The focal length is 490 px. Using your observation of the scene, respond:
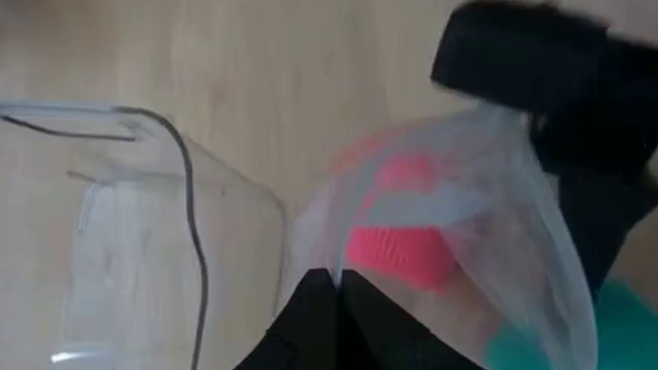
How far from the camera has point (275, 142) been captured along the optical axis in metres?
0.28

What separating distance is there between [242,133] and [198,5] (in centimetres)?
9.4

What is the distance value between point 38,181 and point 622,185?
13.60 inches

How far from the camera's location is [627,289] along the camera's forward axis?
0.689ft

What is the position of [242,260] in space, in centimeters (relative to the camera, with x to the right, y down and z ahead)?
(-4.9, 4.2, 26.9)

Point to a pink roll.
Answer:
(406, 239)

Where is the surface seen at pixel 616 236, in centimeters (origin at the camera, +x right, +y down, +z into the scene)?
(7.6, 1.4, 13.6)

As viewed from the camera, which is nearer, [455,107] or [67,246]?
[455,107]

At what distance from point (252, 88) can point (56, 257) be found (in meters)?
0.18

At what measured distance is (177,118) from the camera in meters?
0.30

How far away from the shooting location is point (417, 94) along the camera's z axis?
253 mm

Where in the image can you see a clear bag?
(464, 233)

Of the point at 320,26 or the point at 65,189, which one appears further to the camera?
the point at 65,189

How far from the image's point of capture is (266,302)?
261 millimetres

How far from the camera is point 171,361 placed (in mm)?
273

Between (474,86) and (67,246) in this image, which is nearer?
(474,86)

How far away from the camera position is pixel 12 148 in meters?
0.34

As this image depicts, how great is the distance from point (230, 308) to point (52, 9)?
26.6cm

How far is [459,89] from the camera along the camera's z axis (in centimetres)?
11.9
